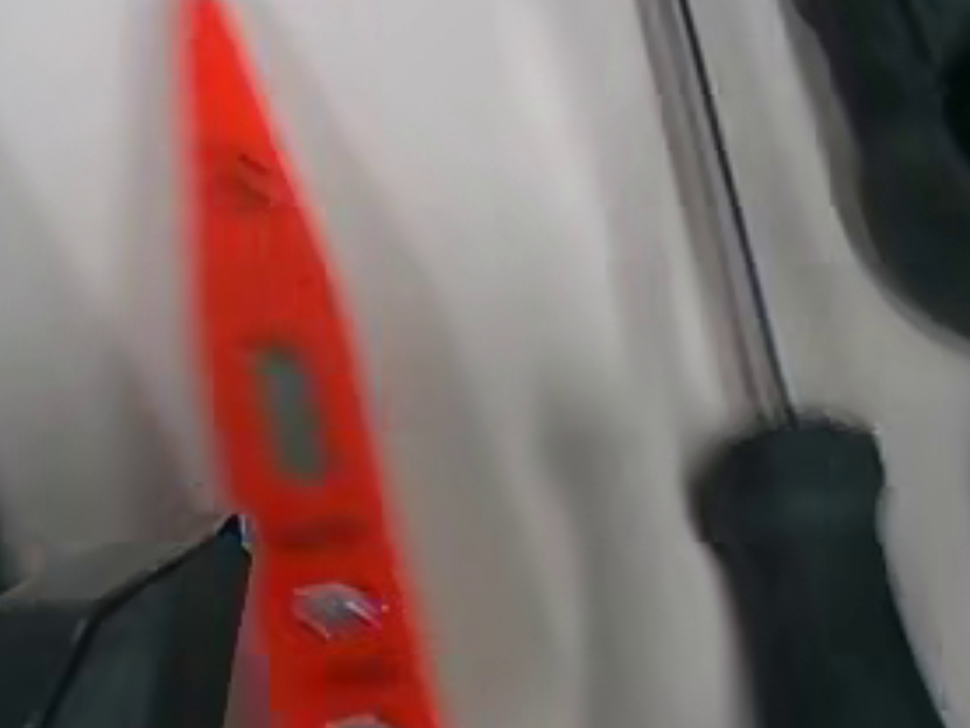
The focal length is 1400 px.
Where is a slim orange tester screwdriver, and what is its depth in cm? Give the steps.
Location: (344, 652)
Endpoints: (206, 364), (351, 339)
Apparent size = √((351 − 206)² + (364 − 339)²) = 147 px
Real size ≈ 1.6 cm
Depth = focal length × real size / apparent size = 1400 × 1.6 / 147 = 15.2 cm
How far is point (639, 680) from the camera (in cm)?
15.6
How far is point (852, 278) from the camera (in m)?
0.178
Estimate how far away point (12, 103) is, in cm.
15.7
